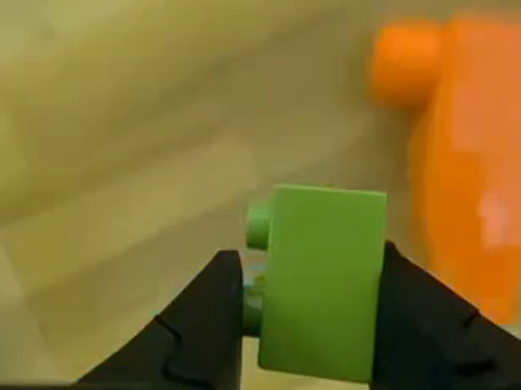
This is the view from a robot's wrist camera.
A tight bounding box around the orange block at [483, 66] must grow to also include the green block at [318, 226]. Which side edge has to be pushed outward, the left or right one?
Left
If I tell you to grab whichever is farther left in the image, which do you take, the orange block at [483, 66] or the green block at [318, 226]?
The green block
